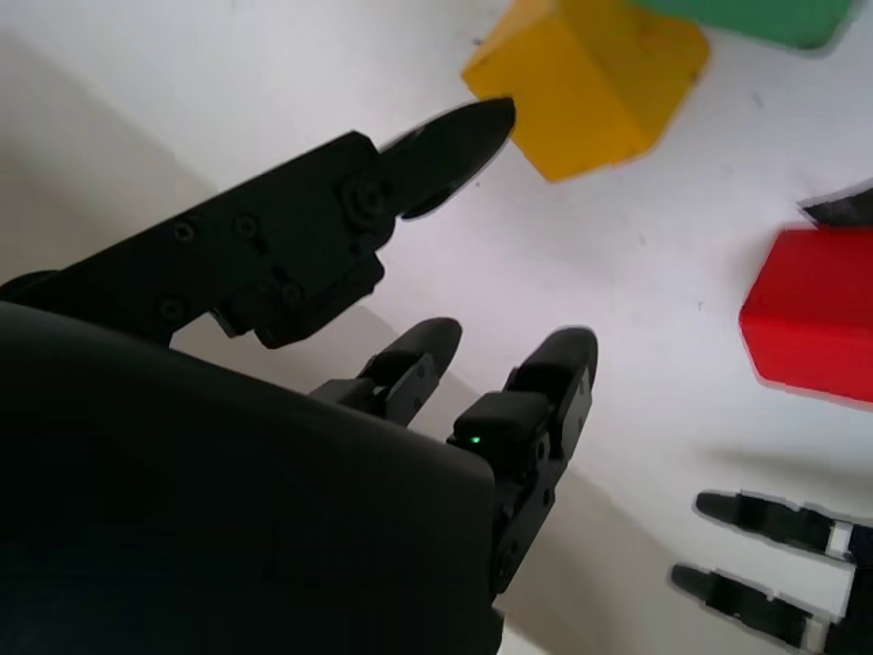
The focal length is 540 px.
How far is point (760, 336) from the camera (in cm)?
19.2
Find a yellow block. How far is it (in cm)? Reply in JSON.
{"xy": [585, 82], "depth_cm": 14.5}
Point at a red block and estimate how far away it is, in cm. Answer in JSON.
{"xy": [820, 314], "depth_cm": 17.5}
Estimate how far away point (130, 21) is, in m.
0.392
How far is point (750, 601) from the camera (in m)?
0.336
